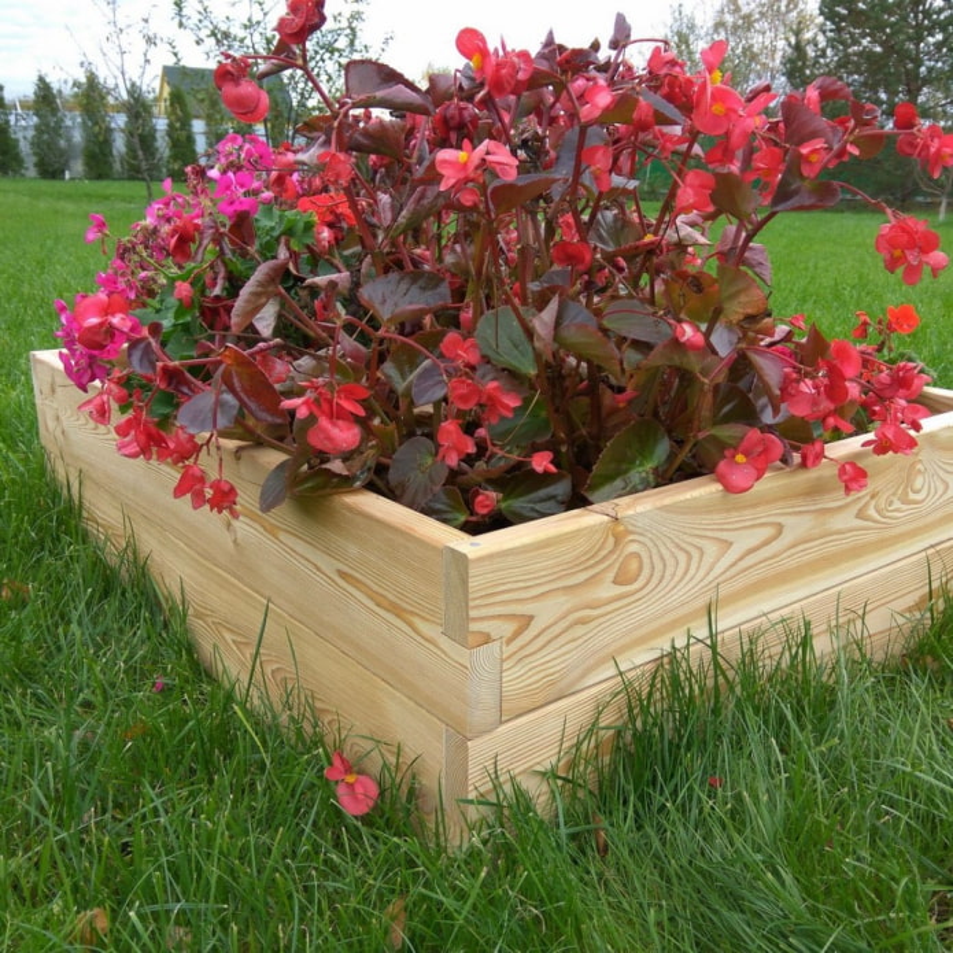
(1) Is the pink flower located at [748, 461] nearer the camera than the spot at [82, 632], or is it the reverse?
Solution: pink flower located at [748, 461]
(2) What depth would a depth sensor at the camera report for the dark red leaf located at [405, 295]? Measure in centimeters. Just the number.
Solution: 141
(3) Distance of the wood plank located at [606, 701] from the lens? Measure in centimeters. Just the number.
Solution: 142
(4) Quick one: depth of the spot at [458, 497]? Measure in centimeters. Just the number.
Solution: 144
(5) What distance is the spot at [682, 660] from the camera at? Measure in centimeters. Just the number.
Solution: 147
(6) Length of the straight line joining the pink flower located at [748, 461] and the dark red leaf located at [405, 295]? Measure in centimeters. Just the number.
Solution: 36
